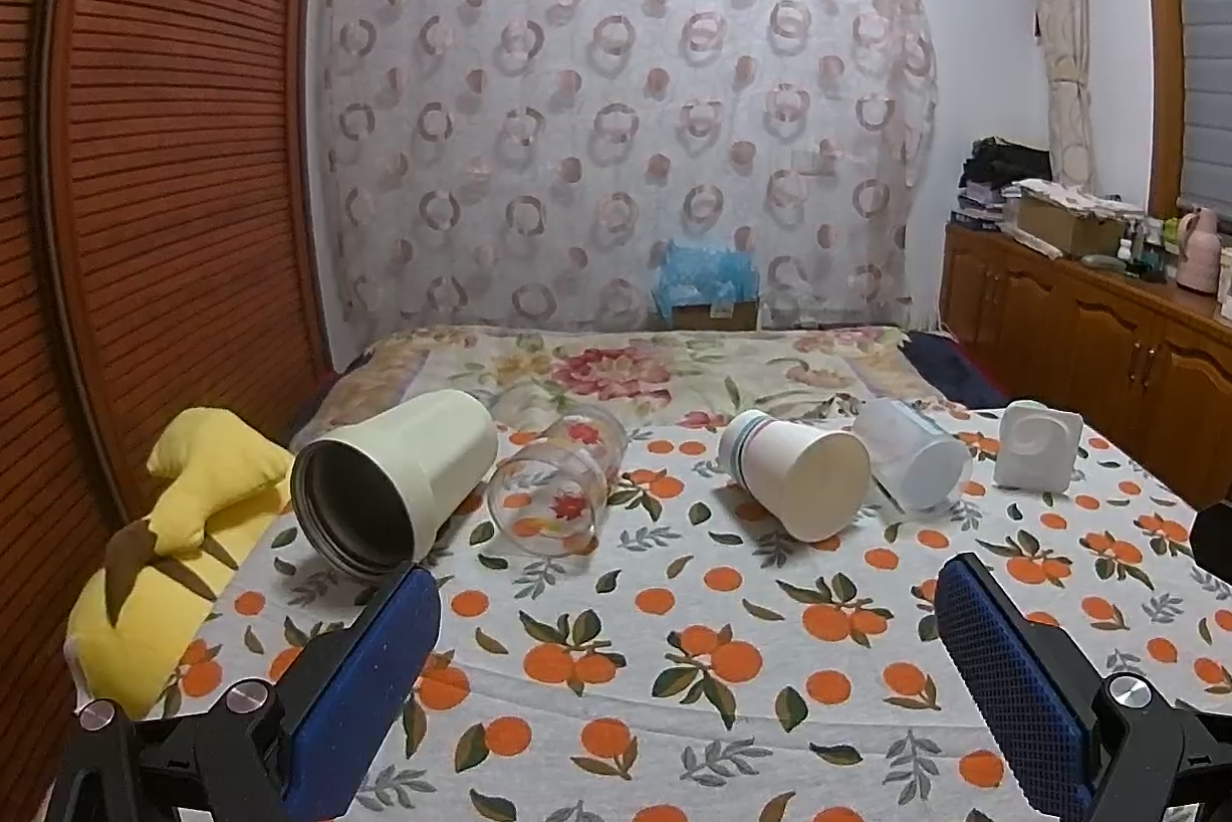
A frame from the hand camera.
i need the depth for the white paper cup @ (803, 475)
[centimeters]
34.7 centimeters
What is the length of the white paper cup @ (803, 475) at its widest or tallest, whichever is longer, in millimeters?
97 millimeters
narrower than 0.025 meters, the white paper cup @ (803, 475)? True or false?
false
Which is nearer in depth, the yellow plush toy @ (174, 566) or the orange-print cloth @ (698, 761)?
the orange-print cloth
